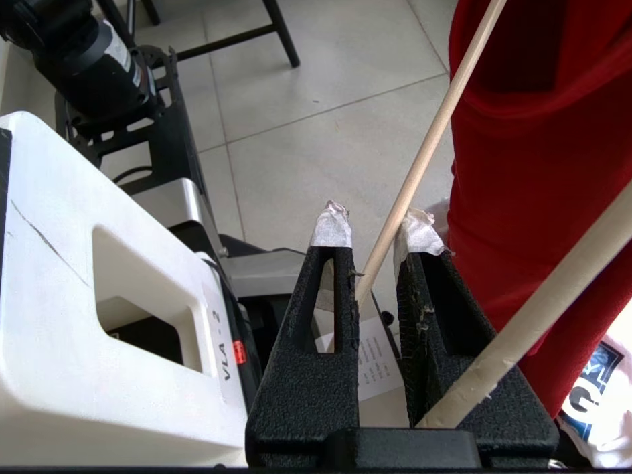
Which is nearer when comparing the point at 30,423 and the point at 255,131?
the point at 30,423

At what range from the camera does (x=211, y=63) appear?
4.480 ft

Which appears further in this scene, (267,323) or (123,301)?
(267,323)

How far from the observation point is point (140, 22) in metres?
1.531

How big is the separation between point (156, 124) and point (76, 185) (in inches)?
11.82

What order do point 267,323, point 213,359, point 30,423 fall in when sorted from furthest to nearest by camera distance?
1. point 267,323
2. point 213,359
3. point 30,423

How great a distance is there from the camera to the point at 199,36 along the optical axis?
4.673 ft

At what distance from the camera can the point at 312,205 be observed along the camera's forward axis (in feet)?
3.414

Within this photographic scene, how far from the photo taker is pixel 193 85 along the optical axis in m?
1.340

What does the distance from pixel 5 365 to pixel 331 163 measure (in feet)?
3.195

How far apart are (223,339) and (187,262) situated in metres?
0.074

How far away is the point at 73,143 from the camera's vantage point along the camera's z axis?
1.666 ft

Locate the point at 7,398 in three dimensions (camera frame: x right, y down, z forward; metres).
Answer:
(-0.101, 0.053, 0.146)

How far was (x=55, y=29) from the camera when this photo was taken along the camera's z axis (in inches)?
16.45

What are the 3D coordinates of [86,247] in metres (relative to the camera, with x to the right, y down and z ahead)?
(-0.111, 0.005, 0.216)

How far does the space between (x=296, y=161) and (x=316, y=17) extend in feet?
1.828

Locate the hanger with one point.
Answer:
(608, 231)

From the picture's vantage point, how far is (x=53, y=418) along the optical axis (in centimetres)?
16.4
